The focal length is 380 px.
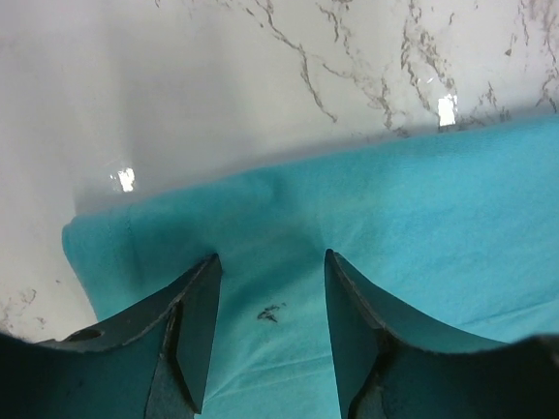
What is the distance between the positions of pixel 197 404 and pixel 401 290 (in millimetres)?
105

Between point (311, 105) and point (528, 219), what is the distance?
118mm

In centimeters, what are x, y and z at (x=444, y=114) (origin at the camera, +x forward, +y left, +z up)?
(15.4, -6.7, 3.8)

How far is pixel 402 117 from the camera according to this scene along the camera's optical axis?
0.151 metres

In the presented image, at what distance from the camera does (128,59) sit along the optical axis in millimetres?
125

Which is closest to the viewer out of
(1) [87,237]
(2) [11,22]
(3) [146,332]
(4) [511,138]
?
(3) [146,332]

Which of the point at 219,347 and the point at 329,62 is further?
the point at 219,347

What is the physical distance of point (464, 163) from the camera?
158 mm

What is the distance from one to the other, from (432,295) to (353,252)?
0.160 ft

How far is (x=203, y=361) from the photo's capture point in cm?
11.7

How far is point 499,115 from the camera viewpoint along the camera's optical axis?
0.160 metres

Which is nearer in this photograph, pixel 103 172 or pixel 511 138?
pixel 103 172

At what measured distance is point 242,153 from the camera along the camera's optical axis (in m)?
0.142

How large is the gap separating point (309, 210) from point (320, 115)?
37 millimetres

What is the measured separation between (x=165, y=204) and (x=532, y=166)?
0.158m

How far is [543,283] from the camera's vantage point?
191 millimetres

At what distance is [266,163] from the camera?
145 mm

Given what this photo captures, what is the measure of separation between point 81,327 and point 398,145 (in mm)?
145

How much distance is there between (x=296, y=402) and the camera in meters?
0.182

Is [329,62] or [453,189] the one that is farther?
[453,189]

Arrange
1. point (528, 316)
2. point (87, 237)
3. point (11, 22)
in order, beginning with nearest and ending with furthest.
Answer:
point (11, 22)
point (87, 237)
point (528, 316)

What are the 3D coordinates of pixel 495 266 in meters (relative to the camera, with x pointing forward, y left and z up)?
(0.181, -0.103, -0.027)

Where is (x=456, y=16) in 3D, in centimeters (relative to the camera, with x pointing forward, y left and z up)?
(14.4, -6.7, 7.3)
